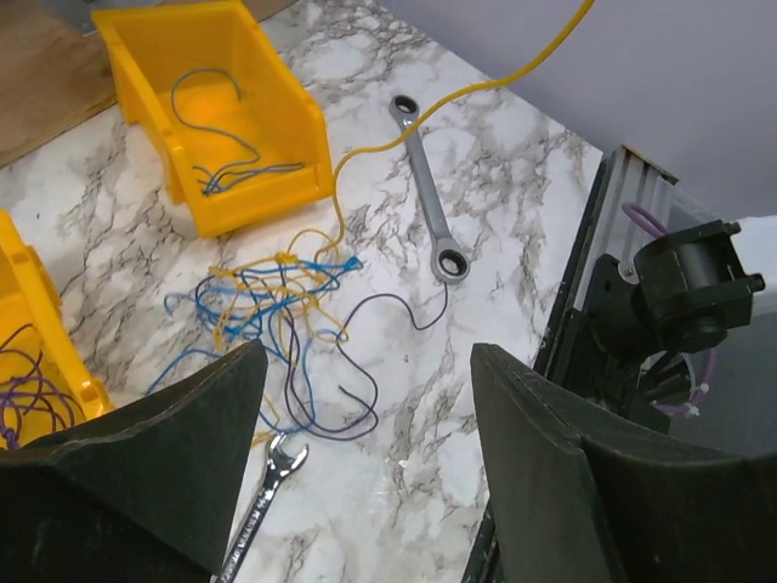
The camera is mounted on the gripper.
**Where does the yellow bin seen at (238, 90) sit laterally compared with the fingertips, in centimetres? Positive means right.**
-14.1

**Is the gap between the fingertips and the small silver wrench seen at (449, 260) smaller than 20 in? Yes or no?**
Yes

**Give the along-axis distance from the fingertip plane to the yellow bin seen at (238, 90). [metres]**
0.363

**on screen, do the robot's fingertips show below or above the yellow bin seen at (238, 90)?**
Below

